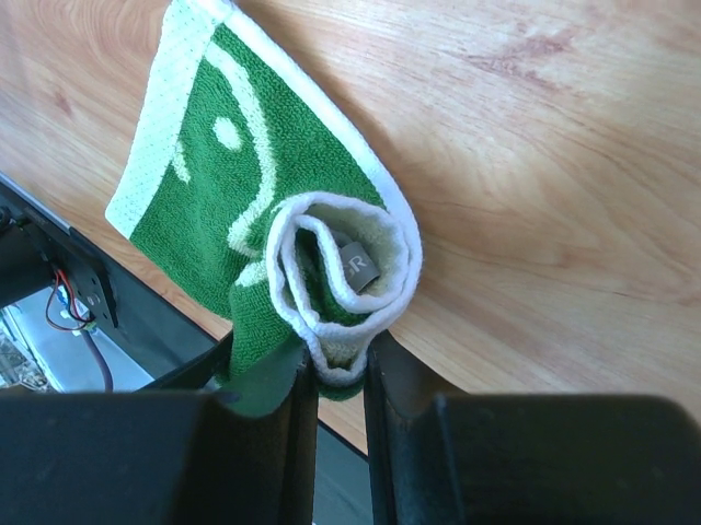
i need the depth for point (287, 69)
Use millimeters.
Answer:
132mm
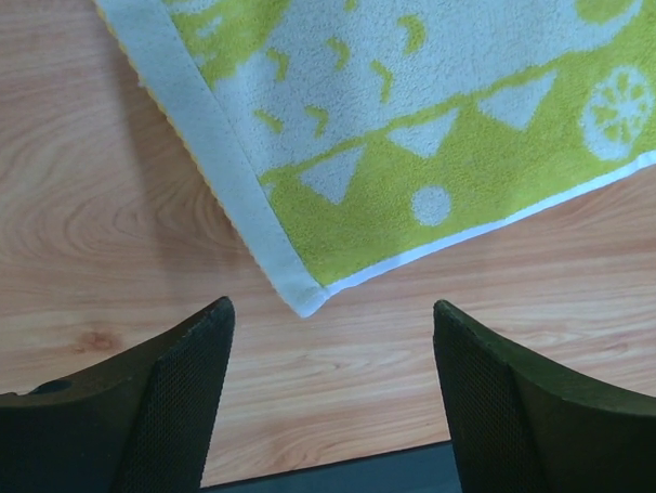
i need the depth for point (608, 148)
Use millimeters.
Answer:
157mm
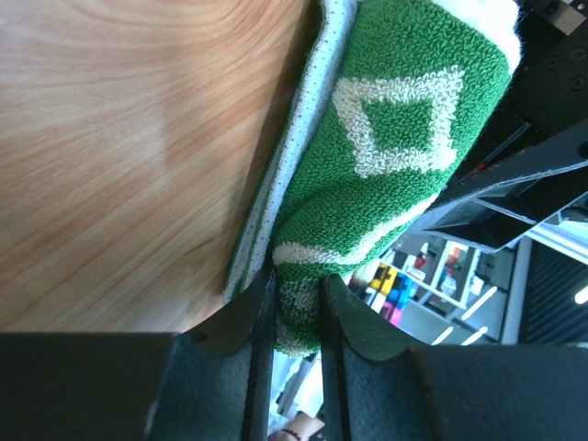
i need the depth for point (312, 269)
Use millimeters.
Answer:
121mm
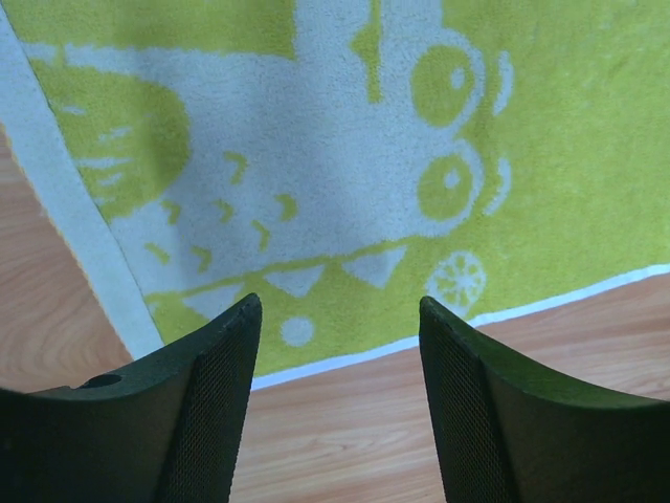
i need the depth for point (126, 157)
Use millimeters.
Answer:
132mm
